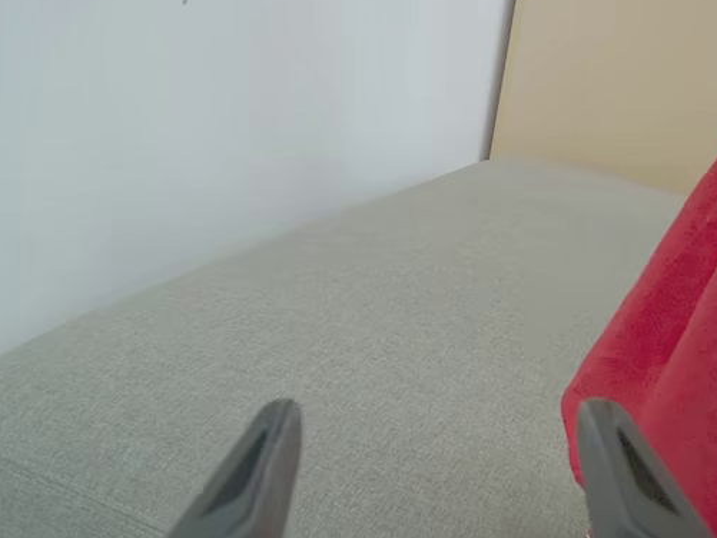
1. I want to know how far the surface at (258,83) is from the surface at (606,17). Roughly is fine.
They're about 68 cm apart.
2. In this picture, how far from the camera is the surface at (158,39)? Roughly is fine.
It's about 72 cm away.
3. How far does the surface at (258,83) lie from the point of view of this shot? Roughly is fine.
Close to 86 cm.
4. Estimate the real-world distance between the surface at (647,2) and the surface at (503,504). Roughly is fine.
Estimated: 105 cm.
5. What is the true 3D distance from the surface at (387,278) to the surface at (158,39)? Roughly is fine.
That's roughly 33 cm.
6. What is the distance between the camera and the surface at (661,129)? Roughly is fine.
Roughly 117 cm from the viewpoint.
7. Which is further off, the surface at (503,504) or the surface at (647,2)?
The surface at (647,2), I'd say.
